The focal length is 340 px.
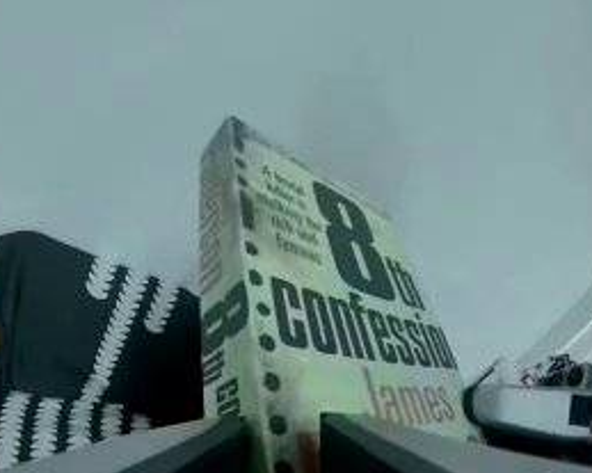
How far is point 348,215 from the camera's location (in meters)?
0.215

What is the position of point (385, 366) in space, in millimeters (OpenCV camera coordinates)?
(43, 62, 156)

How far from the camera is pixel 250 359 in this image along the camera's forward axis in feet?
0.400

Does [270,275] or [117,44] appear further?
[117,44]

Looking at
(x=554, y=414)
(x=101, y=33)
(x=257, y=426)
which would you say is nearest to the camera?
(x=257, y=426)

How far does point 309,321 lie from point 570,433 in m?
0.171

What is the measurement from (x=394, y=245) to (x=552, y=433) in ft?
0.511

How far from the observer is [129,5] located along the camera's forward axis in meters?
0.358

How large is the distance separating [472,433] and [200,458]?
0.170 m

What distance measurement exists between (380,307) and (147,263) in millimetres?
420

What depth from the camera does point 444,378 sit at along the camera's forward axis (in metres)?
0.185

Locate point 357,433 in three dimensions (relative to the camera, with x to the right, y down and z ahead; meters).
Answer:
(0.018, 0.058, 0.092)

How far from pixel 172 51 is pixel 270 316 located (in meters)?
0.403

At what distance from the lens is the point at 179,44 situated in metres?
0.397

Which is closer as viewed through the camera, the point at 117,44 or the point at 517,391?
the point at 517,391

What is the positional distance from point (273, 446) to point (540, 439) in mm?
174

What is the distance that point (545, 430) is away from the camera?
157 mm

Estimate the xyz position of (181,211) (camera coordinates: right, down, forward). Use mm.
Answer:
(-165, -37, 484)

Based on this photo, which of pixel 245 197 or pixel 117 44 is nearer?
pixel 245 197

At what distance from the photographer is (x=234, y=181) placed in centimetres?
16.0

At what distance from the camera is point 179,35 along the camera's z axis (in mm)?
392

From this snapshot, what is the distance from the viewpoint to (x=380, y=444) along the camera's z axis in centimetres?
8.4

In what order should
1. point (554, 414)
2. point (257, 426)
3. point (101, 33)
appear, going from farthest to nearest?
point (101, 33) → point (554, 414) → point (257, 426)
